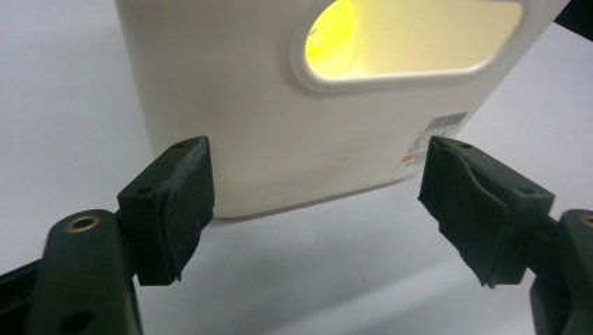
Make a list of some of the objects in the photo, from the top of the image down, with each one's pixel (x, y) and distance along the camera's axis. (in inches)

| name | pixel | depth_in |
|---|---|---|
| yellow object | [330, 46] | 10.3 |
| white plastic bin | [283, 130] | 4.1 |

